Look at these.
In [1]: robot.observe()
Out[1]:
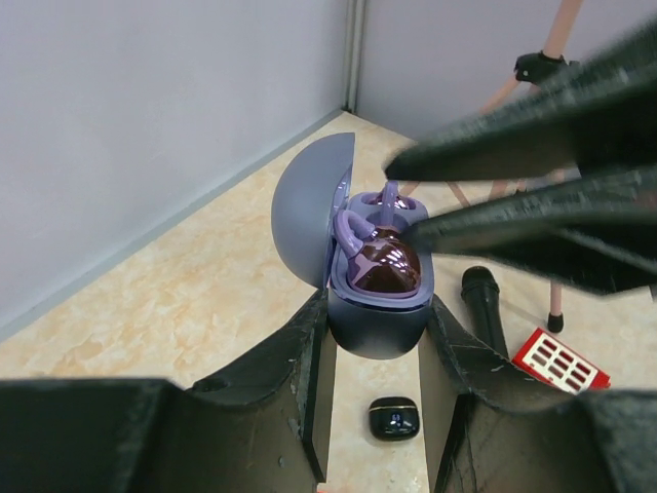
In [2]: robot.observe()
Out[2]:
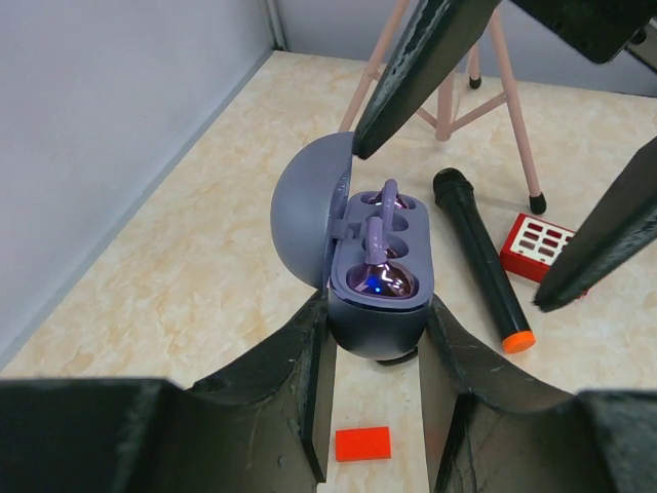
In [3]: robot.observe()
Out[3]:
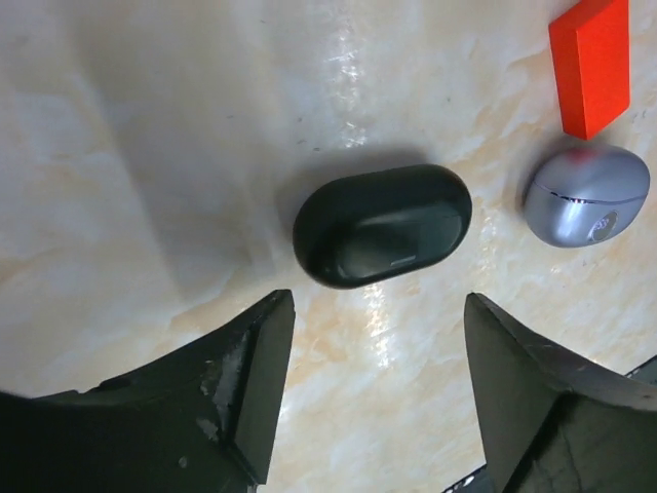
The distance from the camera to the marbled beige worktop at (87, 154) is 11.8 centimetres.
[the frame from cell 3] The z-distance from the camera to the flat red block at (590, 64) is 15.4 centimetres.
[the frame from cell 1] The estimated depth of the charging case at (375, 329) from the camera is 10.7 centimetres.
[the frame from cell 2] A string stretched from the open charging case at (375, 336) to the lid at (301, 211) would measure 3.6 centimetres.
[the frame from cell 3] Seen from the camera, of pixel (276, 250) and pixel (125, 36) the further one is pixel (276, 250).
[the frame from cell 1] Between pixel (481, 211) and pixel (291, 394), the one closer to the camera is pixel (291, 394).
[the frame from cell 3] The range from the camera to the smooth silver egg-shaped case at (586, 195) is 17.3 centimetres.
